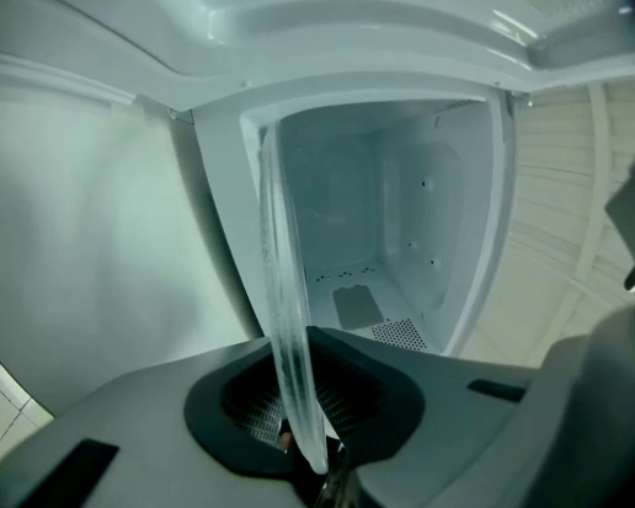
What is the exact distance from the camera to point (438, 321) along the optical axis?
22.4 cm

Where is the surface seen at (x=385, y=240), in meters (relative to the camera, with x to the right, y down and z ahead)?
(0.133, -0.026, 0.356)

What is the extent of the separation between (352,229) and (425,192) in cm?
16.8

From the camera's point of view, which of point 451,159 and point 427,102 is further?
point 451,159

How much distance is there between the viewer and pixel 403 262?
12.07 inches

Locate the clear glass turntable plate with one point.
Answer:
(283, 287)

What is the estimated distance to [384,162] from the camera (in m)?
0.285

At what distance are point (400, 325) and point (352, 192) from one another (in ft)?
0.784

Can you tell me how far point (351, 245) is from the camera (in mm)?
374

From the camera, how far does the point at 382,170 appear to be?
0.302 m

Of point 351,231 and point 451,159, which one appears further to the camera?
point 351,231

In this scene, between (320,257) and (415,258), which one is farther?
(320,257)

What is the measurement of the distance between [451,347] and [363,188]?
0.291 m

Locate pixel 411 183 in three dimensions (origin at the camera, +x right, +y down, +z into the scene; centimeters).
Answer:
(13.2, -9.5, 23.8)

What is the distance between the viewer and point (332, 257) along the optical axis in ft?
1.225

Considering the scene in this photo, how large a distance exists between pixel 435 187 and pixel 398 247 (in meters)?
0.142

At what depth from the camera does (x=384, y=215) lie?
1.118ft

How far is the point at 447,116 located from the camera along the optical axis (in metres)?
0.128
